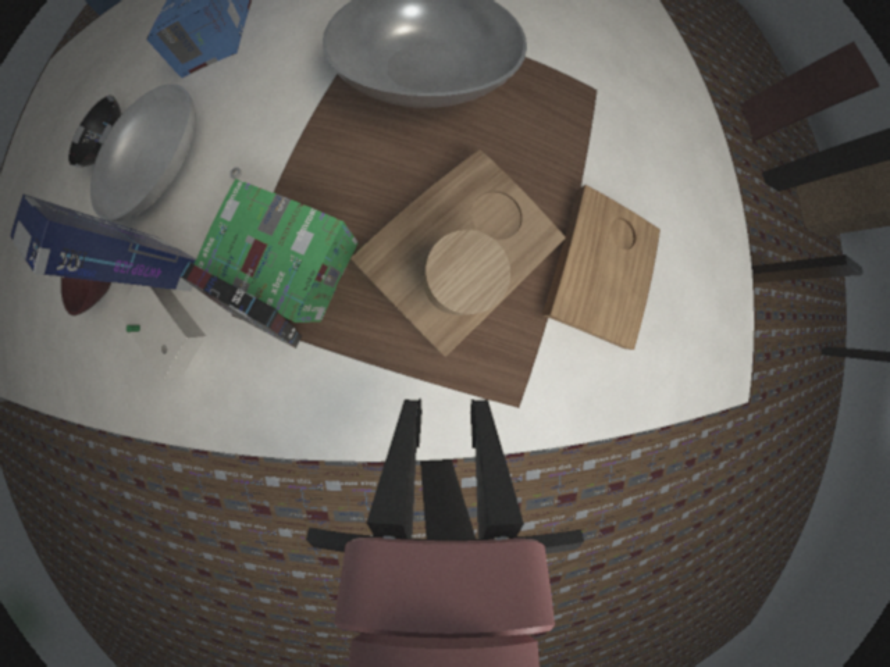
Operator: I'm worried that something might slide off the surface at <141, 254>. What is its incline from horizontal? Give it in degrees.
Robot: roughly 89°
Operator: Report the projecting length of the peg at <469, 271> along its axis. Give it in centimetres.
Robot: roughly 4.6 centimeters
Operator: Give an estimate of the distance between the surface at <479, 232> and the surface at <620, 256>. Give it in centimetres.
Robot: roughly 14.5 centimeters
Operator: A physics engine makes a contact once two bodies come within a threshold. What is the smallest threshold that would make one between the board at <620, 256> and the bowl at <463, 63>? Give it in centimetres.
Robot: roughly 10.8 centimeters
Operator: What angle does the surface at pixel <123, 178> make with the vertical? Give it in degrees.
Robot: roughly 63°
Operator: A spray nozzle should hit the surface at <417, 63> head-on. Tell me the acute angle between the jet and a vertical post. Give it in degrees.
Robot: roughly 0°
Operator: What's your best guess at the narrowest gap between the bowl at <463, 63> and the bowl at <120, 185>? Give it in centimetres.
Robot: roughly 13.3 centimeters
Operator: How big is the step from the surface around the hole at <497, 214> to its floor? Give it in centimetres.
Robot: roughly 0.4 centimeters
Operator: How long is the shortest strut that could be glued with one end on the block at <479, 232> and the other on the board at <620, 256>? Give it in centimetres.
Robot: roughly 0.8 centimeters
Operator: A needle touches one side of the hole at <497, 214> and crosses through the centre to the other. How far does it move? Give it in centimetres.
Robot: roughly 3.9 centimeters
